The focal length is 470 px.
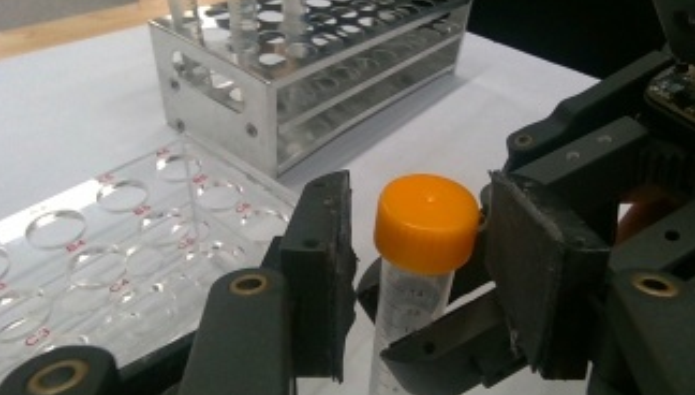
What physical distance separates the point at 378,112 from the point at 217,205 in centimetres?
22.0

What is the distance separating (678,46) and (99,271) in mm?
175

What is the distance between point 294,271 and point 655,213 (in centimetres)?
12.3

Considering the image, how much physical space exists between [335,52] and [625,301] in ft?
0.80

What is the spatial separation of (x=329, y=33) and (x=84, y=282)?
0.21 m

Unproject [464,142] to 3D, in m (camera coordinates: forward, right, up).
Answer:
(0.353, 0.090, 0.042)

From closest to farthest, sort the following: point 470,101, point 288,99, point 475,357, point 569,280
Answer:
point 569,280, point 475,357, point 288,99, point 470,101

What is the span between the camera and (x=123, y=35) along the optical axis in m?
0.43

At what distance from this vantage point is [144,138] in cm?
32.0

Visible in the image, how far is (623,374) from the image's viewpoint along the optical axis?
2.43 inches

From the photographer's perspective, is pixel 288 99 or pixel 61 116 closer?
pixel 288 99

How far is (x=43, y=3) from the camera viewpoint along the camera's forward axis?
2096 mm

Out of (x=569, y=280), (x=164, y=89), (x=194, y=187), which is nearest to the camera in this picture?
(x=569, y=280)

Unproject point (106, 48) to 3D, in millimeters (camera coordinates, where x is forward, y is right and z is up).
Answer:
(411, -206, 128)

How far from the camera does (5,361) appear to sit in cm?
12.6

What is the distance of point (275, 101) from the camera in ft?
0.84

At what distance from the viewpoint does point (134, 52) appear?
41.0 centimetres

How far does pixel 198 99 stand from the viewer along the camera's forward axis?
0.966 feet

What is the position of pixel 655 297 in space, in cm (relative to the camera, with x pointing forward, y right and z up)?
(5.9, 4.1, -1.3)

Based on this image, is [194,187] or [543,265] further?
[194,187]

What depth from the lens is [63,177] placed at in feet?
0.93

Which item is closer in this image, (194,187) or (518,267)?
(518,267)

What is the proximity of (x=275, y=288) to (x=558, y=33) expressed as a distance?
3.464ft
